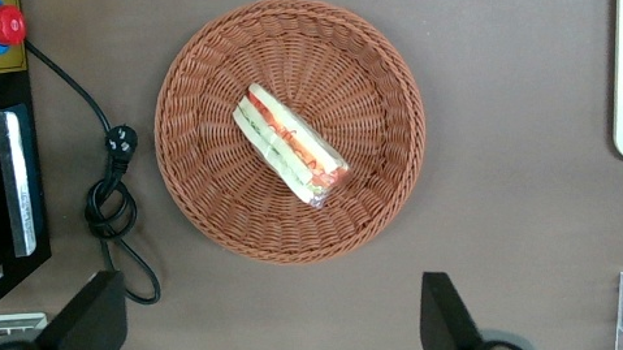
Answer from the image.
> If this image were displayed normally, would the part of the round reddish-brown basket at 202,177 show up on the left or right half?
Left
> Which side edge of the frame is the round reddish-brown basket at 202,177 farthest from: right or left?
Right
